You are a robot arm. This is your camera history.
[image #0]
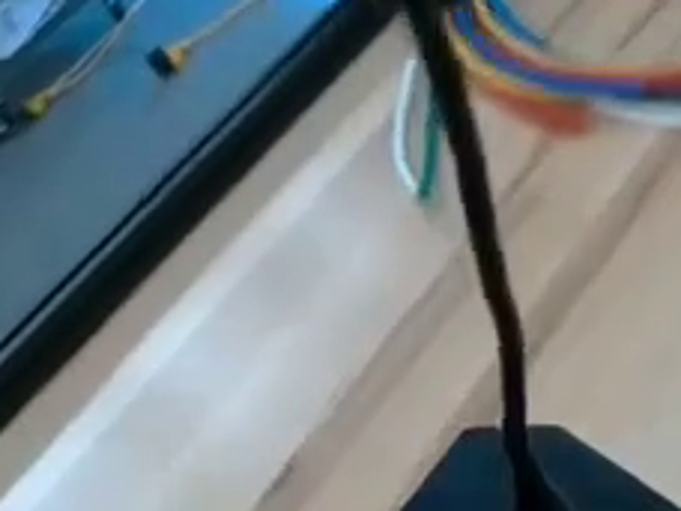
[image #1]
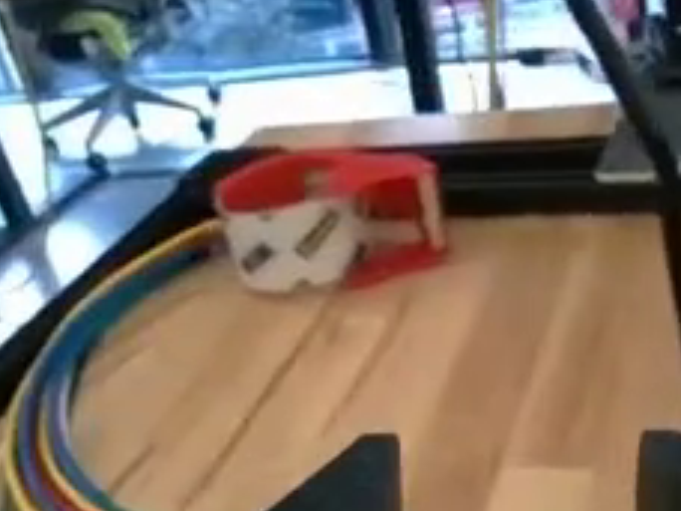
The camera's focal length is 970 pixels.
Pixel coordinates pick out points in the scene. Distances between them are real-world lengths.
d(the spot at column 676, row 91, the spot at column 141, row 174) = 291 cm
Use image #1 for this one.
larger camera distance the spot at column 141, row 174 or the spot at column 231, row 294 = The spot at column 141, row 174
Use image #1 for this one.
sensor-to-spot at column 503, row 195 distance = 59 cm
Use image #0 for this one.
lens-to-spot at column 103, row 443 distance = 36 cm
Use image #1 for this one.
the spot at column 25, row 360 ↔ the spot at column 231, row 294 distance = 12 cm
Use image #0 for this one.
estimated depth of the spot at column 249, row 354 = 36 cm
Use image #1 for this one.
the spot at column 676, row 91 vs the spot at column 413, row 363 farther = The spot at column 676, row 91
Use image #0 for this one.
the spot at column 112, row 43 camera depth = 331 cm
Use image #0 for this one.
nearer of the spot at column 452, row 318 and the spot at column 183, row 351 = The spot at column 452, row 318
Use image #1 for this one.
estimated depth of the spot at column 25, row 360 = 54 cm
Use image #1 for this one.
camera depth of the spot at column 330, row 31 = 362 cm
